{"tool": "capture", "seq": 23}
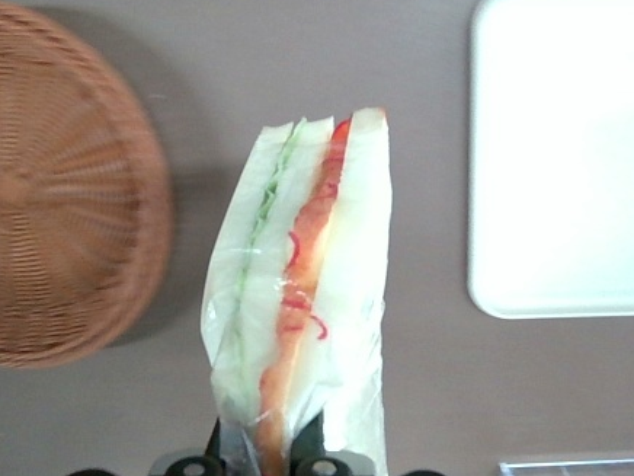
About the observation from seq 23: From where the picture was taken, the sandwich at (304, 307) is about 0.145 m away.
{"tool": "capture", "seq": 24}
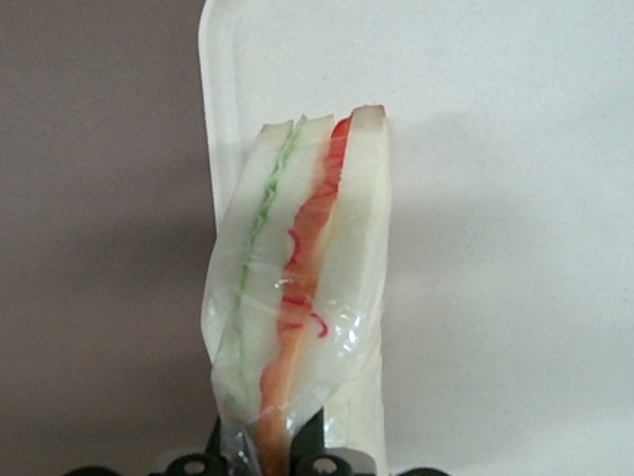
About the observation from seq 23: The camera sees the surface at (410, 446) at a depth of 0.535 m.
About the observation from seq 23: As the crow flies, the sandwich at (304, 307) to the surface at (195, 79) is 0.355 m.
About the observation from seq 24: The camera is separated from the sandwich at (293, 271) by 0.153 m.
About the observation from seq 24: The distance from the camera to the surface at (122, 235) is 0.259 m.
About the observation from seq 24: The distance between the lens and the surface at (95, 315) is 0.269 m.
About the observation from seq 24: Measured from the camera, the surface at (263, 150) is 0.194 m away.
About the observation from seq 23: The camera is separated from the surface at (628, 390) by 0.502 m.
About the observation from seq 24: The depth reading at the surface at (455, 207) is 0.228 m.
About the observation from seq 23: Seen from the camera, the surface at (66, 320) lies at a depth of 0.489 m.
